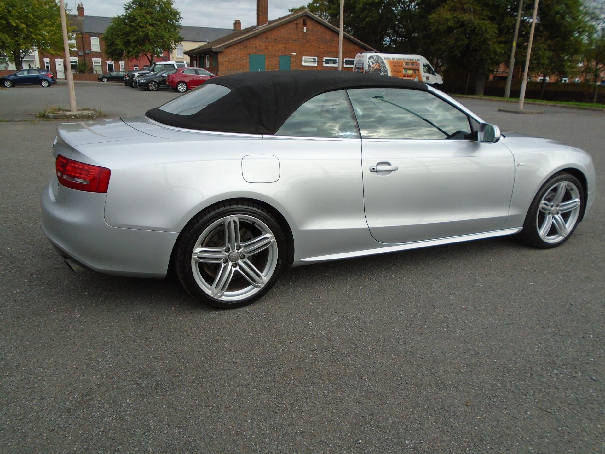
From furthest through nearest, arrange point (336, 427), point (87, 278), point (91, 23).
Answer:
point (91, 23) → point (87, 278) → point (336, 427)

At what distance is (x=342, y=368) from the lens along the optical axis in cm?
256

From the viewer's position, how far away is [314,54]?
42094 mm

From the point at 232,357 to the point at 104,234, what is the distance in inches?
40.4

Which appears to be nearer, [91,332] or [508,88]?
[91,332]

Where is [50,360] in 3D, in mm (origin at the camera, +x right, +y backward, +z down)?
(-1339, -2541, 711)

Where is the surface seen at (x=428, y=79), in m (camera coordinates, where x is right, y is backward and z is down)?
(8.72, -33.09, -10.20)

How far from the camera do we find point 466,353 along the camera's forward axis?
272 cm

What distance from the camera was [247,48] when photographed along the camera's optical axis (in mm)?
39938

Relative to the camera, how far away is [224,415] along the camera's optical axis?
2.20 meters

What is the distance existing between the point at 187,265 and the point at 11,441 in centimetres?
126

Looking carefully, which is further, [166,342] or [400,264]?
[400,264]

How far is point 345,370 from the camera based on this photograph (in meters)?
2.54

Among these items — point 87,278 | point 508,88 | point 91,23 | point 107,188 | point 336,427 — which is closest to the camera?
point 336,427

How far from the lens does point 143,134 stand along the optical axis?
312 cm

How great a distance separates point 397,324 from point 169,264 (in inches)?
59.4

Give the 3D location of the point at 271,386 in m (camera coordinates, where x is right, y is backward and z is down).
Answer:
(-0.16, -2.41, 0.80)

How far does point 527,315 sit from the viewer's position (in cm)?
316

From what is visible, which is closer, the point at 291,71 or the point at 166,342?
the point at 166,342

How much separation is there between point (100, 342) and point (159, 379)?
0.53m

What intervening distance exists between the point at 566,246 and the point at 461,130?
1.65 meters

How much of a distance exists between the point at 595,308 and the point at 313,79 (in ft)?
8.29

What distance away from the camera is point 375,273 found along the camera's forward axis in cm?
381
